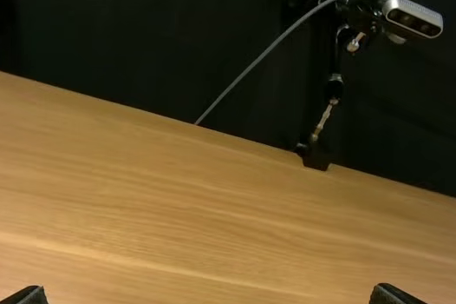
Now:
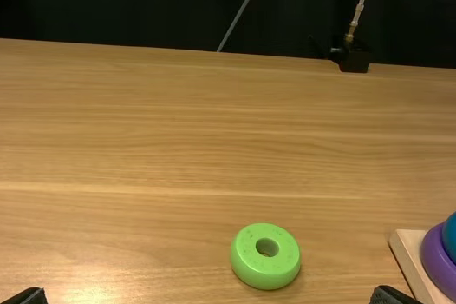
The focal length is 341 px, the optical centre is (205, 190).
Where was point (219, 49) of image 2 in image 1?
[197, 123]
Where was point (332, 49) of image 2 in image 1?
[298, 144]
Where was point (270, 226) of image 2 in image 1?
out of view
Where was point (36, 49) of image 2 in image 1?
[17, 86]
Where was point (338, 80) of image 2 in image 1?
[300, 174]
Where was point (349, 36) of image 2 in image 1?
[314, 136]
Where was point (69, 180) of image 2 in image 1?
[22, 231]
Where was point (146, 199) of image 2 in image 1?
[100, 266]
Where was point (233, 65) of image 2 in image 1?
[207, 141]
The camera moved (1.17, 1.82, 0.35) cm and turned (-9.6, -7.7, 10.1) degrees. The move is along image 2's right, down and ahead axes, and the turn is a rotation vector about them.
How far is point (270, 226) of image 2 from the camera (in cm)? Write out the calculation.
In image 1: out of view, so can't triangulate
Depth ≈ 26.3 cm
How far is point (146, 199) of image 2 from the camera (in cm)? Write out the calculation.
In image 1: (100, 266)
Lens distortion: small
Without the rotation = (100, 266) rotated by (9.6, 7.7, -10.1) degrees = (159, 219)
Parallax in y = 219 − 199 = 20 px
Pixels from centre = 219 − 190 = 29 px
Depth = (focal length × move down − pixels from centre × move ahead) / parallax = (341 × 1.82 − 29 × 0.35) / 20 = (620.62 − 10.15) / 20 = 610.47 / 20 = 30.5 cm
